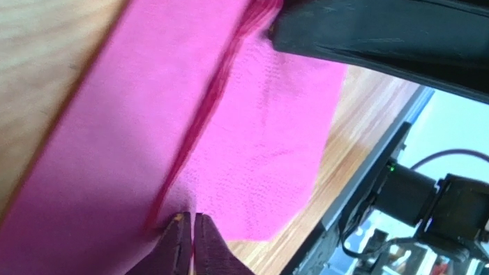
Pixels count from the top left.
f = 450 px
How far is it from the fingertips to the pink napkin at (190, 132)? About 1.4 inches straight-line.
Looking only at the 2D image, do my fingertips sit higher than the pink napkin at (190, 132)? No.
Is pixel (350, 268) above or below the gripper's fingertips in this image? In the image, pixel (350, 268) is below the gripper's fingertips.
